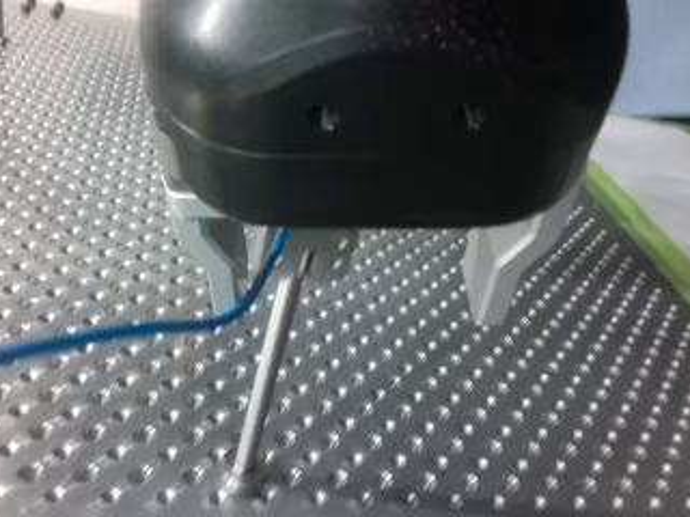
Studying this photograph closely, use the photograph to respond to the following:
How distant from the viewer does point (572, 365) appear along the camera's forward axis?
1.253 ft

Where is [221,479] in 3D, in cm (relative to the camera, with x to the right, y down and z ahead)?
(-4.9, 8.8, 25.6)

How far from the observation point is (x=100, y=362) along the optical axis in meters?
0.293

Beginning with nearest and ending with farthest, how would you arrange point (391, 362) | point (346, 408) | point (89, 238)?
point (346, 408) < point (391, 362) < point (89, 238)

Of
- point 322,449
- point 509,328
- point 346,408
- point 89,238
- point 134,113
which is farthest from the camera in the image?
point 134,113

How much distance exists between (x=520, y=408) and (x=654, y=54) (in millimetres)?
872

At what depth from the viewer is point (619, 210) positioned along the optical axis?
60.2cm

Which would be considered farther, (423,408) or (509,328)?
(509,328)

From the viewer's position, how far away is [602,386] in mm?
373

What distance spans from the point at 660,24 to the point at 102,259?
101.6 cm

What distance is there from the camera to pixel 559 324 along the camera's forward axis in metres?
0.416

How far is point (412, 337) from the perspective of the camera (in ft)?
1.216

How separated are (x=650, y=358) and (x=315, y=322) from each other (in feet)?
0.685

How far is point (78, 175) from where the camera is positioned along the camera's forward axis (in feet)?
1.402

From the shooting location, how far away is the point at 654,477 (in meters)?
0.321

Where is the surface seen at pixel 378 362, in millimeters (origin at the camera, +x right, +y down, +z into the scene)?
(17, 55, 341)

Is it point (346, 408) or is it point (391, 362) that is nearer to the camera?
point (346, 408)

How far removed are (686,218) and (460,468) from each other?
1.473ft

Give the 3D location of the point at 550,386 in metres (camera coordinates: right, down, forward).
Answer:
(0.111, 0.070, 0.360)

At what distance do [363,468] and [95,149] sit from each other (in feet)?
1.022

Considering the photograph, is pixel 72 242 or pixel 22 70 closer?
pixel 72 242

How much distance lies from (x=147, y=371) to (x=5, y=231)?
0.432 ft

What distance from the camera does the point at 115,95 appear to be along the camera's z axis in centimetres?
55.3
